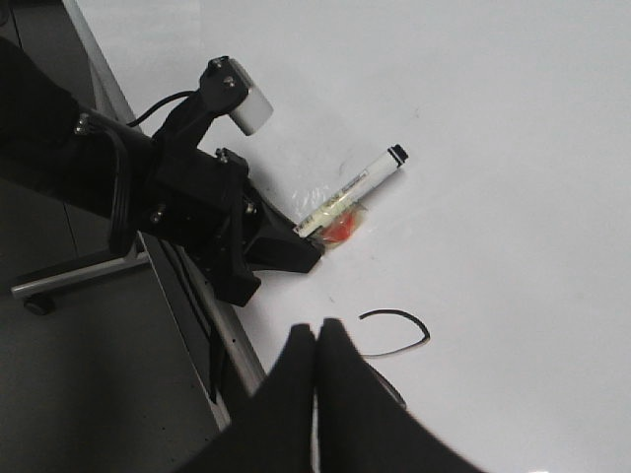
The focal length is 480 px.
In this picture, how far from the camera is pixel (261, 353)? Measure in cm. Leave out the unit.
37.7
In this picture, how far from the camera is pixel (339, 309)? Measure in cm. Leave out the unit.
35.5
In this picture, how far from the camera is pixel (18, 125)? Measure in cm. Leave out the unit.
24.3
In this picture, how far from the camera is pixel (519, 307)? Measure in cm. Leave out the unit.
29.4
